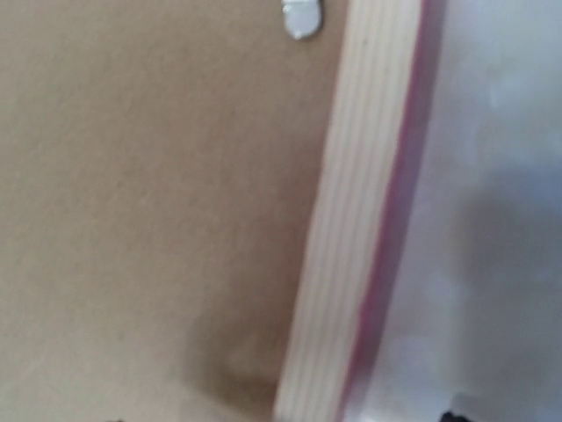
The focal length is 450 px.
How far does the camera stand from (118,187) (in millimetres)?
111

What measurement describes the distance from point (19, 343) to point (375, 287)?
0.11m

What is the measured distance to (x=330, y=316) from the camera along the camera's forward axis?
91 millimetres

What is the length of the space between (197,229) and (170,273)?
0.045 ft

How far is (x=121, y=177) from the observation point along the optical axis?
11.1 centimetres

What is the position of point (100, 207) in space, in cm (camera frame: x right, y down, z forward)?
(-4.6, -0.1, 11.4)

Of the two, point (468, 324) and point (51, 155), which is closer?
point (468, 324)

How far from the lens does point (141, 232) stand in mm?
110

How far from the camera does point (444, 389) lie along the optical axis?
0.10 metres

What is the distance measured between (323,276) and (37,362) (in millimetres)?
99

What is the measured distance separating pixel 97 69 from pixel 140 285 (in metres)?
0.06

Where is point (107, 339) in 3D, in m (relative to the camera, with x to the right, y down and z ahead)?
(-0.047, 0.035, 0.117)

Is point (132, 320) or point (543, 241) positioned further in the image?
point (132, 320)

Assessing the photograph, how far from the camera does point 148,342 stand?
0.368 feet

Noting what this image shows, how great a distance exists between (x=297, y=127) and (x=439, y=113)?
3.1 cm

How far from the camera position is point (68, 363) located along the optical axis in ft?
0.40

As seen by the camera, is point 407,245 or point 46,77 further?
point 46,77

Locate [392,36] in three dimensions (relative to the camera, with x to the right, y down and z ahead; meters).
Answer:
(0.022, -0.034, 0.082)

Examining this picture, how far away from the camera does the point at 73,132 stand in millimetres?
115

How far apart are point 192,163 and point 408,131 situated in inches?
1.94

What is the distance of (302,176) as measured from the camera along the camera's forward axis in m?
0.10
